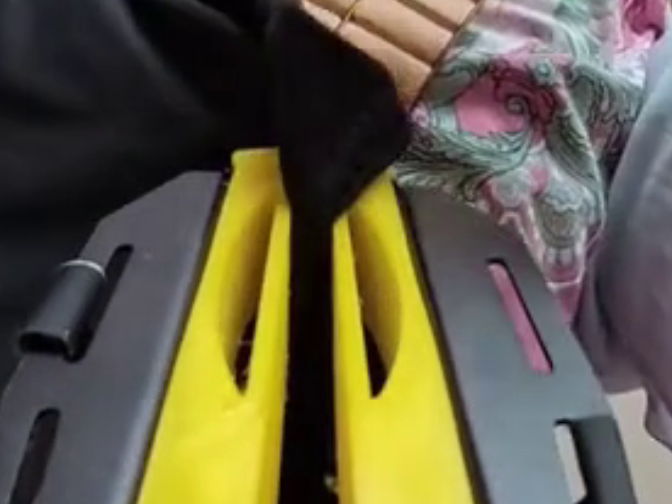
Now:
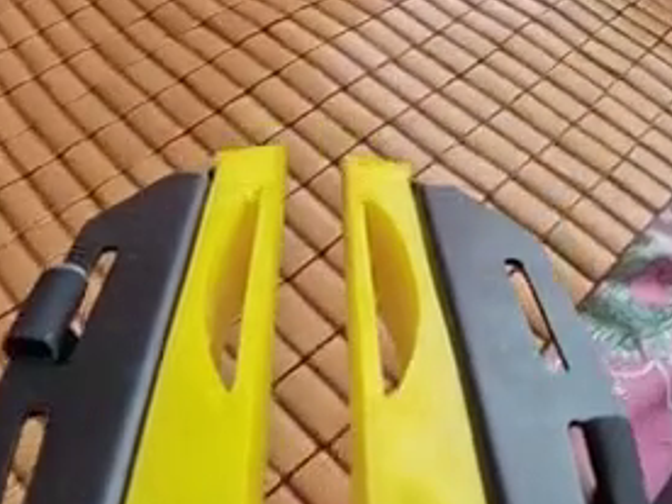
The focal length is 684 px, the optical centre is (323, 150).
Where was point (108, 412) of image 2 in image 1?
on the gripper
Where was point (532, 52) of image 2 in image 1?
out of view
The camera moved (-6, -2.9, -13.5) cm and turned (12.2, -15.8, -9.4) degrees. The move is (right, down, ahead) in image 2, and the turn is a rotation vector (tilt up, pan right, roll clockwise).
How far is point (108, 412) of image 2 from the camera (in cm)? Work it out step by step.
In image 1: it moves with the camera, so can't triangulate
Depth by eye ≈ 7.3 cm
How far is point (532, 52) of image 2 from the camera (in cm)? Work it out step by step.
In image 1: out of view, so can't triangulate
Depth by eye ≈ 52.7 cm
